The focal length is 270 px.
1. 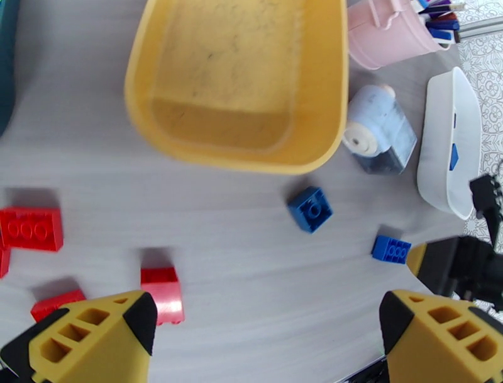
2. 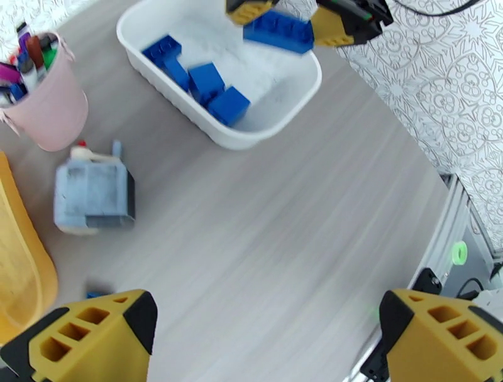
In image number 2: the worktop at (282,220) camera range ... 30.1 cm
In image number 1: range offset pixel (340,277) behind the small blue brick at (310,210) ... 5.4 cm
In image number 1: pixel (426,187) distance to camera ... 33.3 cm
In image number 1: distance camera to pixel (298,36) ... 24.3 cm
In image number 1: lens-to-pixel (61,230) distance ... 16.7 cm
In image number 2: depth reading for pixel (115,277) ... 23.1 cm
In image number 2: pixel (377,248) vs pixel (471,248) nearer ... pixel (377,248)
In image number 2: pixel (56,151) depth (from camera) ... 23.7 cm
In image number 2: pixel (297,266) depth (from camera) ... 29.4 cm
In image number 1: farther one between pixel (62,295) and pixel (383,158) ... pixel (383,158)
